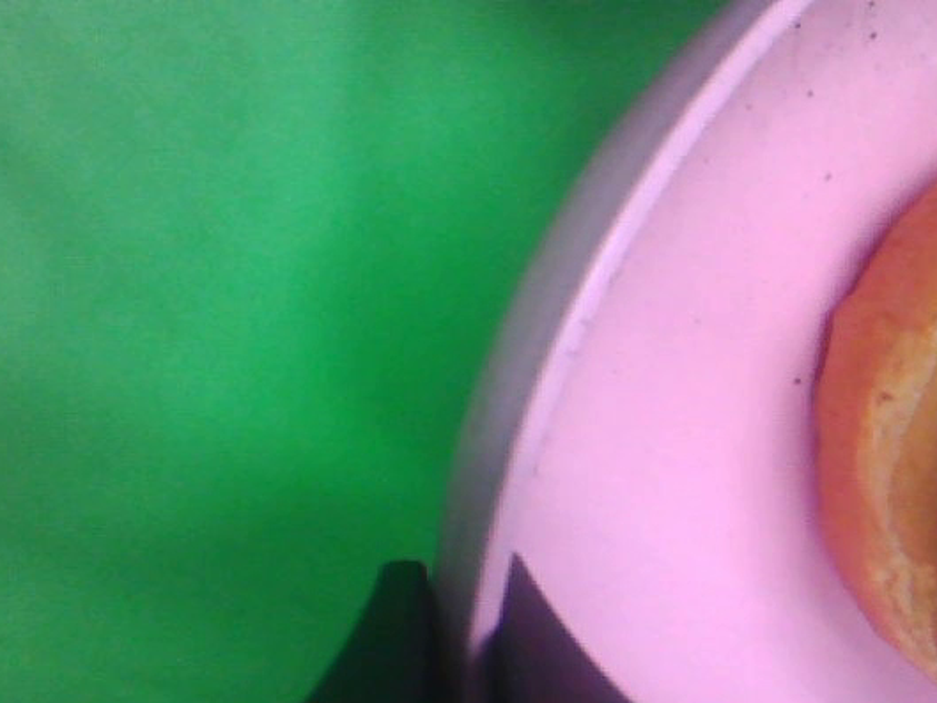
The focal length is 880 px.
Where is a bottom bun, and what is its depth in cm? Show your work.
Position in the image: (909, 477)
Edges: (906, 208), (906, 656)
Size in the image = 656 - 208 = 448 px
True size ≈ 7.0 cm
Distance from the camera = focal length · true size / size in the image = 880 · 7.0 / 448 = 13.8 cm
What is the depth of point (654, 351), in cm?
12.1
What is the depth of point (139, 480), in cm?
19.3
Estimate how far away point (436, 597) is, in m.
0.104
